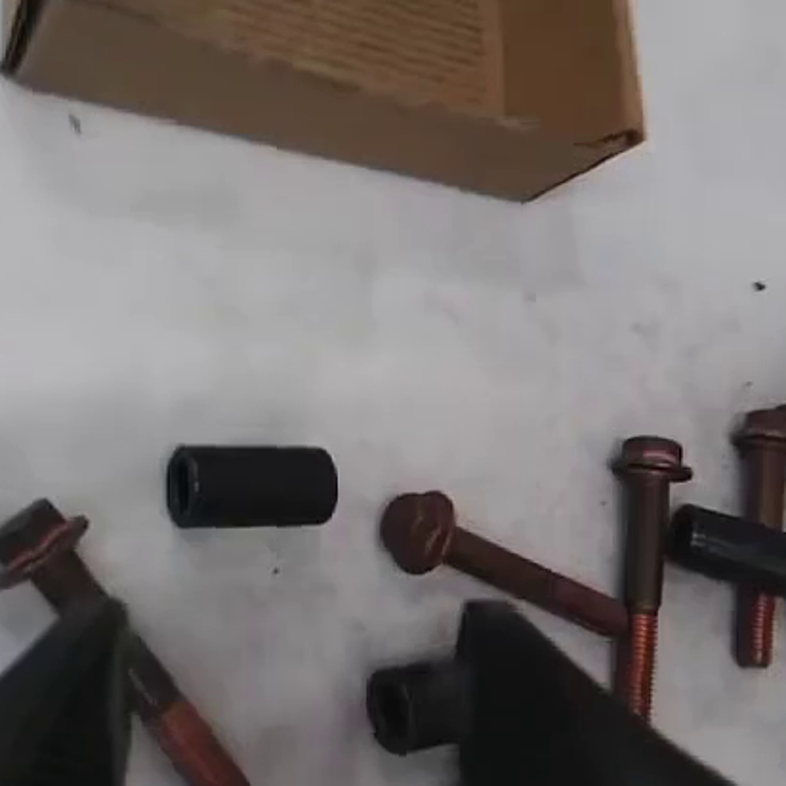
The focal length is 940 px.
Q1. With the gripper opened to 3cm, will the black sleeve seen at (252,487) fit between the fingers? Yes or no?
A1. yes

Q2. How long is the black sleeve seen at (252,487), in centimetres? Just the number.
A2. 3.7

